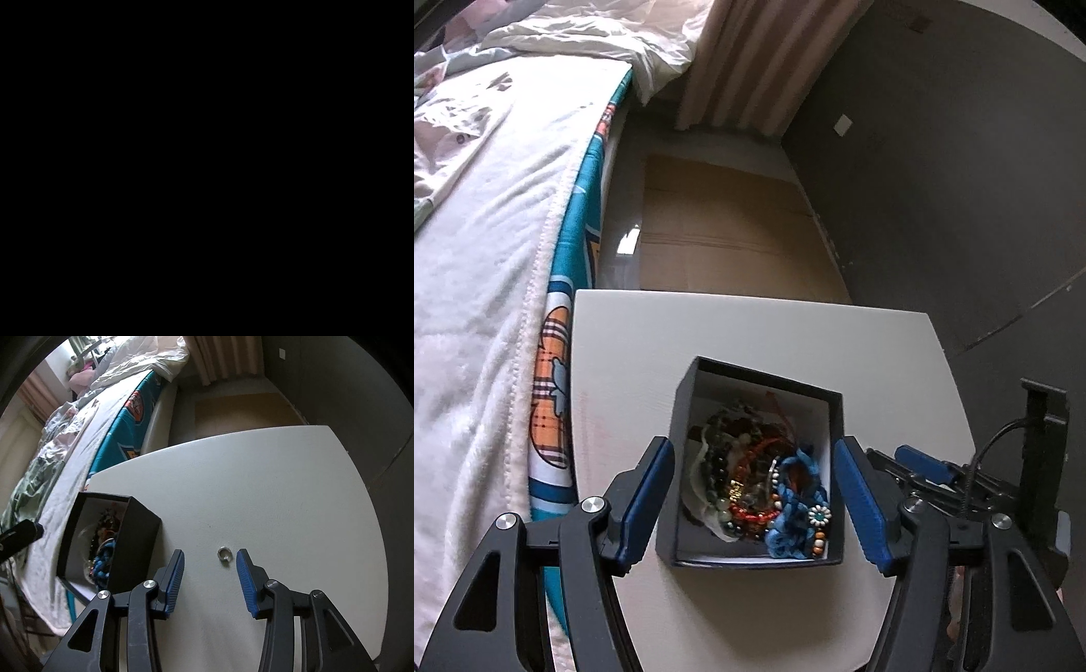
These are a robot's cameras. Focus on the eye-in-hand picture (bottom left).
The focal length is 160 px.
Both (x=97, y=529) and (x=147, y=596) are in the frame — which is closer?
(x=147, y=596)

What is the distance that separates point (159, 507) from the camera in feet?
0.604

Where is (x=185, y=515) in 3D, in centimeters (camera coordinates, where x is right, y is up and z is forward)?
(-2.6, -0.2, 17.3)

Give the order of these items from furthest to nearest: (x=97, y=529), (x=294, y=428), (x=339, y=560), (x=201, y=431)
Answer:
(x=201, y=431), (x=294, y=428), (x=97, y=529), (x=339, y=560)

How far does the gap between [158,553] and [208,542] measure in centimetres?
5.5

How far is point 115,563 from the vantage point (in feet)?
0.361

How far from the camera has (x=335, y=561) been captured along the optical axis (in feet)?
0.389

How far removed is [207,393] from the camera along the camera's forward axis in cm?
102.8

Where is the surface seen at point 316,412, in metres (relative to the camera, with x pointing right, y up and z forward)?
(0.578, 0.544, 0.579)

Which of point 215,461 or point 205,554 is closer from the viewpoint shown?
point 205,554

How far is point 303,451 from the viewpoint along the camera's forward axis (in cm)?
17.0

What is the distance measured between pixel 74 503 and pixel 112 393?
730mm

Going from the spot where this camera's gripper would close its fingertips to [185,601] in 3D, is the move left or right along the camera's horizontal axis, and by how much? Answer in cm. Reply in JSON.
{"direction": "left", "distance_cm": 2.4}

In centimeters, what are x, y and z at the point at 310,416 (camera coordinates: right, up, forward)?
(58.6, 56.9, 65.7)

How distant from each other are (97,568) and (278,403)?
124.9 cm

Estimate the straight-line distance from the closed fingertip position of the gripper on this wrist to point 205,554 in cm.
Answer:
2.5

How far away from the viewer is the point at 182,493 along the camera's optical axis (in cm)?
18.5

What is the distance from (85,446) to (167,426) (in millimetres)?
508

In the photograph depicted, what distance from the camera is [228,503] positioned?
168 mm

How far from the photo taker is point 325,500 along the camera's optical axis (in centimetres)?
14.3

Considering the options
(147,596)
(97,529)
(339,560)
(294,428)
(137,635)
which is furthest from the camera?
(294,428)

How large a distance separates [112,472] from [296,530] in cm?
28.3

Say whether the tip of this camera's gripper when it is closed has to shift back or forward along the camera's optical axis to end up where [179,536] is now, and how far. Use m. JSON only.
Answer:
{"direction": "forward", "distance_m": 0.037}

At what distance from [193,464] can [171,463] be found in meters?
0.032

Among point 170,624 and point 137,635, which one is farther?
point 170,624

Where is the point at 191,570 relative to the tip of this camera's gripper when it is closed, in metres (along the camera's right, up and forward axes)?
(-0.019, -0.019, 0.021)

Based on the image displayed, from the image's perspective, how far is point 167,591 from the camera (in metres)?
0.075
